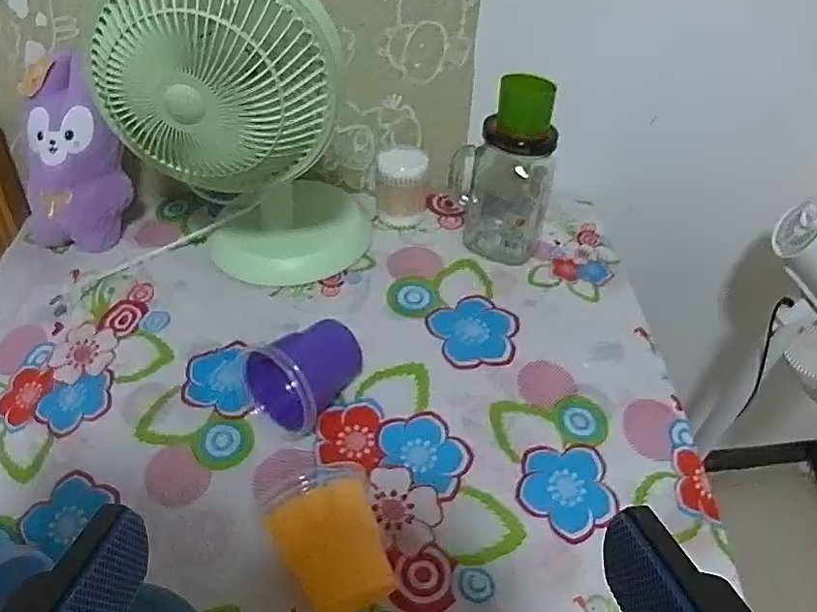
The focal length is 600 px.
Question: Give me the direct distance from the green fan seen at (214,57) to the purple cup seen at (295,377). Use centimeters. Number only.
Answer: 23.1

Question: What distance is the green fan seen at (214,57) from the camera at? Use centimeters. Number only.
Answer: 36.7

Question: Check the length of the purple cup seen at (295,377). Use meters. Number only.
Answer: 0.093

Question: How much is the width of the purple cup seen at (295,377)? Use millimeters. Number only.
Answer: 62

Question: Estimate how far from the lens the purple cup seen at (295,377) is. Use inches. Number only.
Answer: 16.0

